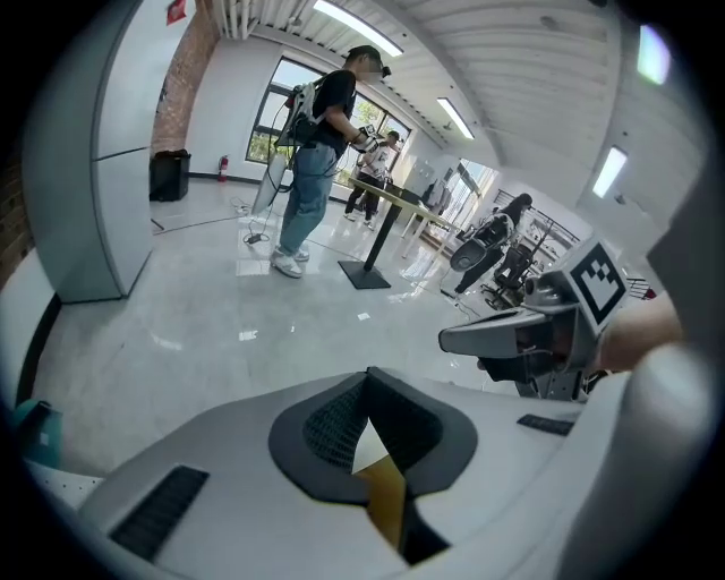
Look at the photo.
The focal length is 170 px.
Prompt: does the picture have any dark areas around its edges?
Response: yes, the corners are black from the round fisheye view.

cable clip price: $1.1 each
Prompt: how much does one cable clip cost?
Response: $1.1

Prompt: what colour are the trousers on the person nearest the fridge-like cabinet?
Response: they're blue, like denim.

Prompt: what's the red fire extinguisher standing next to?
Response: it's on the floor by the wall, next to a black bin.

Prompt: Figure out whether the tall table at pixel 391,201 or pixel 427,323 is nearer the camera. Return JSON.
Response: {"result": "tall table at pixel 391,201"}

